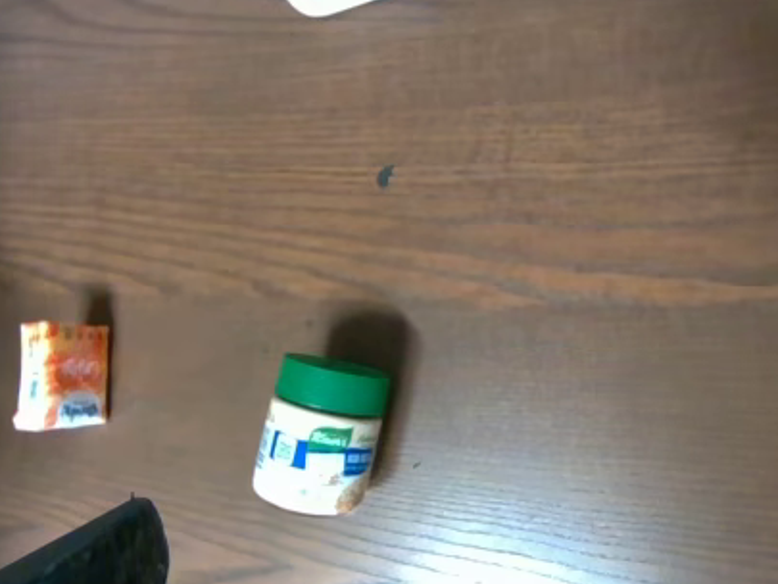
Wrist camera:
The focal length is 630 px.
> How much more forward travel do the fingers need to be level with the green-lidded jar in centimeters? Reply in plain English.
The gripper's remaining advance to be level with the green-lidded jar is 23.0 cm.
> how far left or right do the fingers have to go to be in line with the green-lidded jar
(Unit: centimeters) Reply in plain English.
The lateral offset of the green-lidded jar from the gripper fingertips is 7.8 cm to the left.
